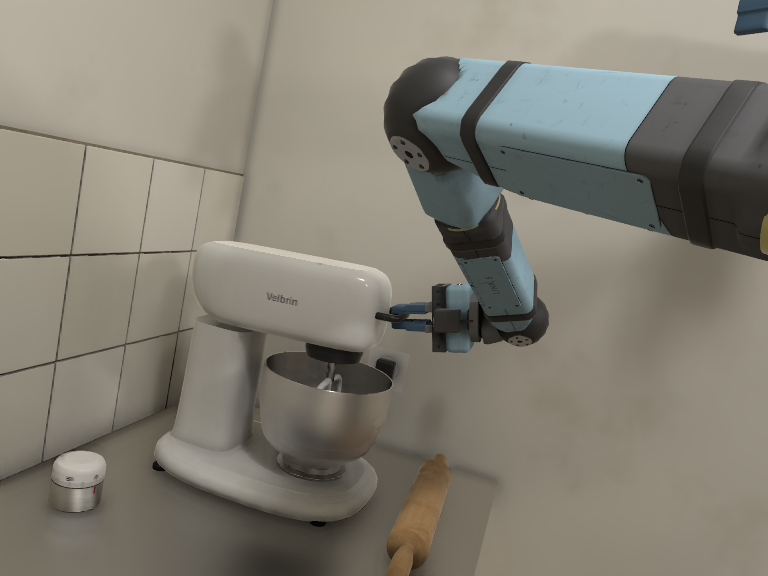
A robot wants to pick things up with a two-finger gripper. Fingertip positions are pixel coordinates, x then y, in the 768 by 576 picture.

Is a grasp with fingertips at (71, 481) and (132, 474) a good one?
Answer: No

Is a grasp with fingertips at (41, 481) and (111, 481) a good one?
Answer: Yes

